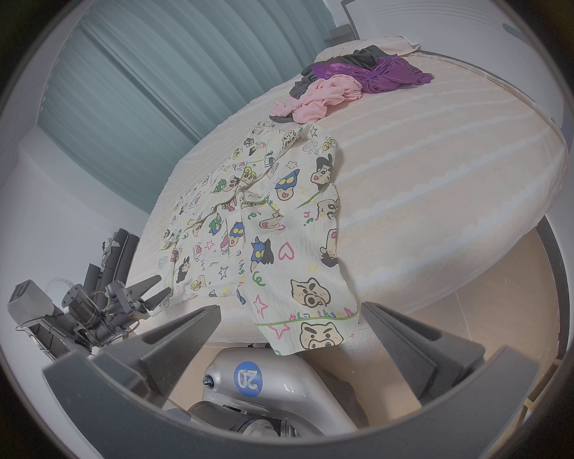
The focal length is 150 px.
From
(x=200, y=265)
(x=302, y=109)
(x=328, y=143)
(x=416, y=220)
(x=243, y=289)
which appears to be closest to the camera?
(x=416, y=220)

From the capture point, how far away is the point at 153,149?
1.275 meters

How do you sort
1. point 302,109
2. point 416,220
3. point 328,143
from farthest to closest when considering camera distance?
point 302,109
point 328,143
point 416,220

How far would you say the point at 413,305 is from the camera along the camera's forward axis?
0.396 feet

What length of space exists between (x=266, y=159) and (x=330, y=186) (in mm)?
183

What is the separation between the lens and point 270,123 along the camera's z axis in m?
0.452

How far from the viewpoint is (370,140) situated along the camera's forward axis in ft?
0.759

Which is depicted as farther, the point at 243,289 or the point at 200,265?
the point at 200,265

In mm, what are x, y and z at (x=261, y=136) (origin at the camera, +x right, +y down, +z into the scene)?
(-69, -252, 375)

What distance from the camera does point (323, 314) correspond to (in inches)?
6.25

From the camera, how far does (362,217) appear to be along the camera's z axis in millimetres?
180

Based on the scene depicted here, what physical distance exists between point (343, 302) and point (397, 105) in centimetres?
41.2

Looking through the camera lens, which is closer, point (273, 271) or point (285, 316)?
point (285, 316)

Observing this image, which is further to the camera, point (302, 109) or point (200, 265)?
point (302, 109)

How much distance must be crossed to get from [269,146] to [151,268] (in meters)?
0.588

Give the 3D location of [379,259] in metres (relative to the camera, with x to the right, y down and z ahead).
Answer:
(0.100, 0.033, 0.151)

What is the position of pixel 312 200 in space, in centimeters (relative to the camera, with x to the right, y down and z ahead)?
(3.9, -4.4, 22.6)

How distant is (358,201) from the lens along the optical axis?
0.635 ft

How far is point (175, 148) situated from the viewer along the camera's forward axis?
135.7 centimetres

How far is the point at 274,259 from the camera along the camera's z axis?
0.187m

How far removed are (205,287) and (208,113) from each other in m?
1.662

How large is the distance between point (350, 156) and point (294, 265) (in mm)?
204

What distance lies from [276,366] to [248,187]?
431mm
